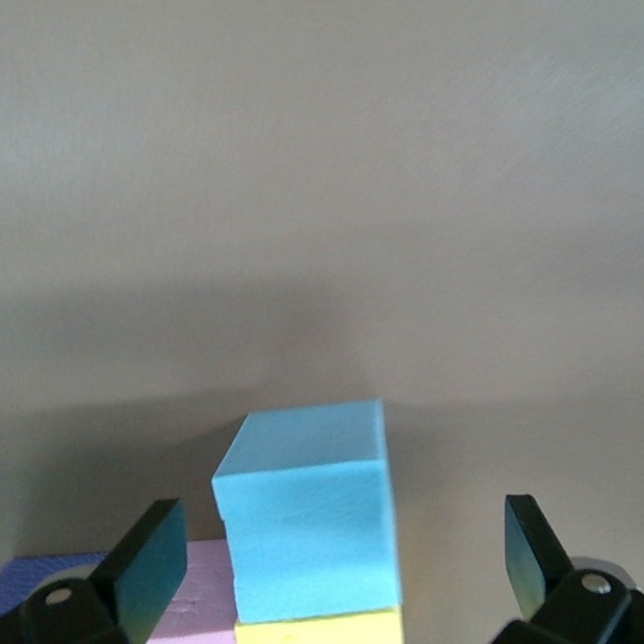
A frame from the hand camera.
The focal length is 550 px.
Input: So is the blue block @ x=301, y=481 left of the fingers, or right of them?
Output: left
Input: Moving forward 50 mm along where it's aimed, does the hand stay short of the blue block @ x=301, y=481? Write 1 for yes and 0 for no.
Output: 0
